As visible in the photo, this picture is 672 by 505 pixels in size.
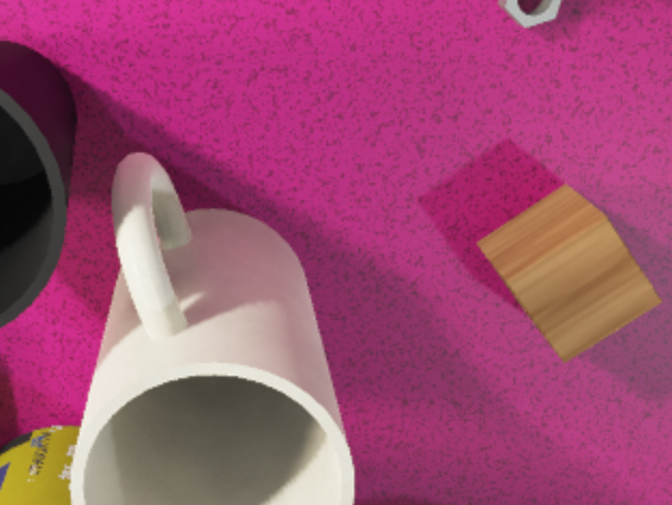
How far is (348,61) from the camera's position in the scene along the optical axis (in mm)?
303

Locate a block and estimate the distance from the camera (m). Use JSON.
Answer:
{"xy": [570, 271], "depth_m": 0.299}

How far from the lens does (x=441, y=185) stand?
1.055ft

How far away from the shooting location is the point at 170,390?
0.32 metres

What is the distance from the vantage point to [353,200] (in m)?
0.32

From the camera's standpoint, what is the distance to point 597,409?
1.180 feet

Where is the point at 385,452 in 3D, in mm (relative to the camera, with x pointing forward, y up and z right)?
(356, -73, 18)

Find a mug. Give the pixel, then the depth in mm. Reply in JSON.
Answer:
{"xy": [209, 443], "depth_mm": 297}

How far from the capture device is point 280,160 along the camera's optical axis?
1.021 feet

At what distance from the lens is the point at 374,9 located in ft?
0.98

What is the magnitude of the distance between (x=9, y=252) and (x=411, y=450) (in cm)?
17.4

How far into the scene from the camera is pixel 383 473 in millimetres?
359

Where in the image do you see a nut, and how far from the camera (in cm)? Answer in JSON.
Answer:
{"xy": [546, 5], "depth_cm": 29.9}

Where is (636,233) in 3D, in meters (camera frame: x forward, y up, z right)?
(0.336, 0.007, 0.101)
